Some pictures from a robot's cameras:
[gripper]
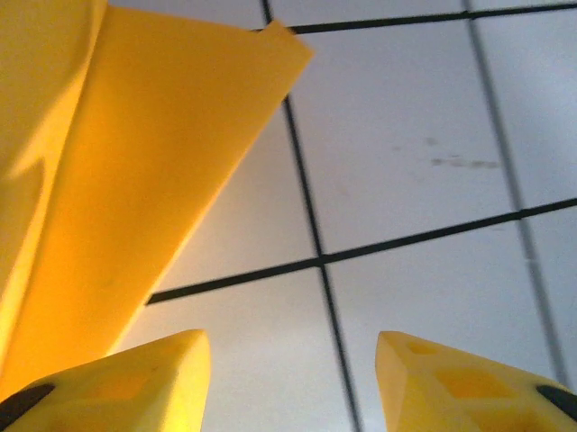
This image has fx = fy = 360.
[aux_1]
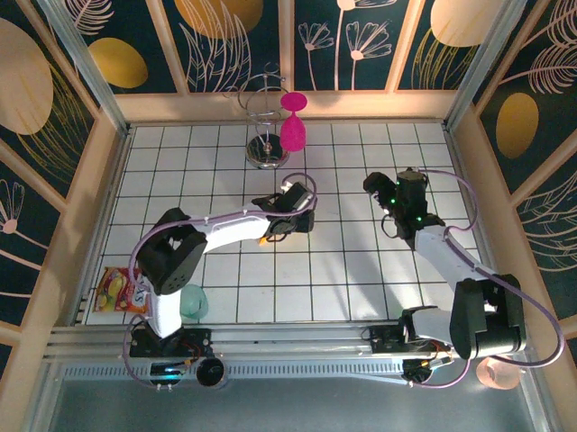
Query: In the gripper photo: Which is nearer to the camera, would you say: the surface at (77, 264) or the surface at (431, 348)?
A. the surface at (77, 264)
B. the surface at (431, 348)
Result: B
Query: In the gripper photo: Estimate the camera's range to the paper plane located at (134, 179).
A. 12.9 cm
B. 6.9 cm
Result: A
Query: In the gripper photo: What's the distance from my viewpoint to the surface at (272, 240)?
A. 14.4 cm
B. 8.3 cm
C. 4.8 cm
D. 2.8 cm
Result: A
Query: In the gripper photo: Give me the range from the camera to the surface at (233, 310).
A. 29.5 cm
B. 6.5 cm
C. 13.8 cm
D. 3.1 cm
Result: C
